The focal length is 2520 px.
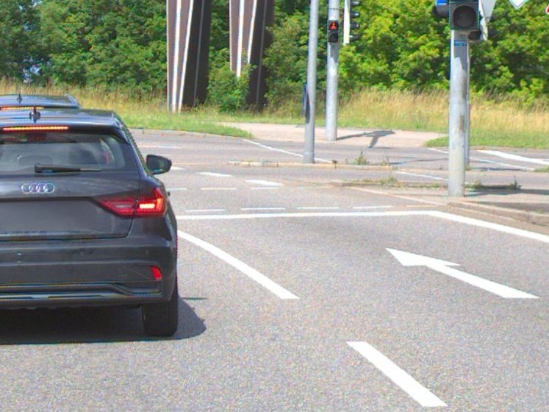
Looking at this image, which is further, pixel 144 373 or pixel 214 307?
pixel 214 307

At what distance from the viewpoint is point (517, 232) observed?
25440 millimetres

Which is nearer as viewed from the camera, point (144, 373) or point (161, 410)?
point (161, 410)

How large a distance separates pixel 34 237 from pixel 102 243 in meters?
0.41

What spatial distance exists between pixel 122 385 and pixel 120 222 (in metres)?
2.00

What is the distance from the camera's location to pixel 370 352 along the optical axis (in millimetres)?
14816

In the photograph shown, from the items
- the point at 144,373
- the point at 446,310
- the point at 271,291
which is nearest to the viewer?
the point at 144,373

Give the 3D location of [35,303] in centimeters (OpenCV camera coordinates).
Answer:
(-141, 57, 1486)

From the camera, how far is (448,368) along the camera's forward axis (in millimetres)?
14029

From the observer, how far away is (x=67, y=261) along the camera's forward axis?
1491 centimetres

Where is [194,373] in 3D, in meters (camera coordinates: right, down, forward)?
(-0.44, 0.91, 13.87)

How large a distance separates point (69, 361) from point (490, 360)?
241 centimetres

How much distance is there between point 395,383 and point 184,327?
241 cm

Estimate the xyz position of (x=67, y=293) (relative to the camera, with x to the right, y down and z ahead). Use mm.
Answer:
(-1223, 513, 14918)

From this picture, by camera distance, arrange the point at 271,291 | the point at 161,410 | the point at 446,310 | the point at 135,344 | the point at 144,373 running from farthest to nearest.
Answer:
the point at 271,291, the point at 446,310, the point at 135,344, the point at 144,373, the point at 161,410

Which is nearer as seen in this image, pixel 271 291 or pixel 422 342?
pixel 422 342

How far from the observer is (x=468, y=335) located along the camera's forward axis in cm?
1590

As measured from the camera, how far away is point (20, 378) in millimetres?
13568

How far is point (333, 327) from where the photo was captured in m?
16.2

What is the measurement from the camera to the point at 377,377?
532 inches

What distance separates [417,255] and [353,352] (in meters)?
7.59

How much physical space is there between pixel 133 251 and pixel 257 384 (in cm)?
200

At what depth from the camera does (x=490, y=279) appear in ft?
65.6
